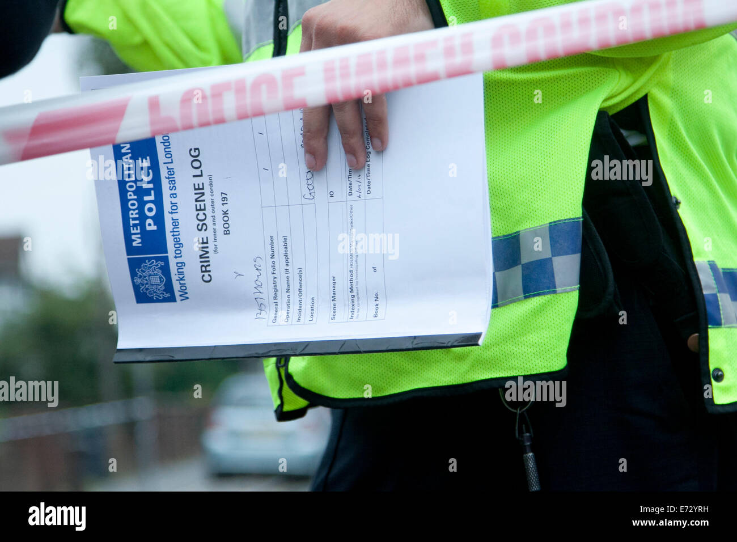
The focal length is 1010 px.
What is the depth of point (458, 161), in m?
0.756
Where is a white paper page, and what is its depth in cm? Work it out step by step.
Position in the image: (301, 234)
Edges: (106, 252), (486, 217)
Span in pixels = √((486 - 106)² + (252 - 217)²) = 382 px
Actual span ≈ 29.3 cm
Depth = focal length × actual span / span in pixels = 1010 × 29.3 / 382 = 77.5 cm
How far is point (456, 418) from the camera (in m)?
0.855
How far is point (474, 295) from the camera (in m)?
0.750
